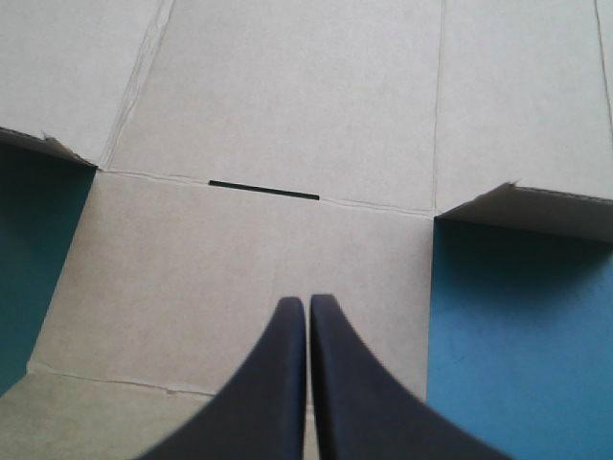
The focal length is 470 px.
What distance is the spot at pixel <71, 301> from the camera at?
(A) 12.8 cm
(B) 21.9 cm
B
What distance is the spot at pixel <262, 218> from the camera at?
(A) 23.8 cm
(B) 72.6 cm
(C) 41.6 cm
A
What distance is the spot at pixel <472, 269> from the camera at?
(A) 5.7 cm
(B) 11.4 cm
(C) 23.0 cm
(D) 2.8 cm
C
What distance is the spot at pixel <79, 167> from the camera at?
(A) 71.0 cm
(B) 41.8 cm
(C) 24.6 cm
C
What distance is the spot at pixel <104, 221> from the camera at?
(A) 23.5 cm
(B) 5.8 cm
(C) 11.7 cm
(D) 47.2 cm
A
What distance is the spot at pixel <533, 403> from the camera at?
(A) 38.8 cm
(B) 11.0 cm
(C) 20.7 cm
C
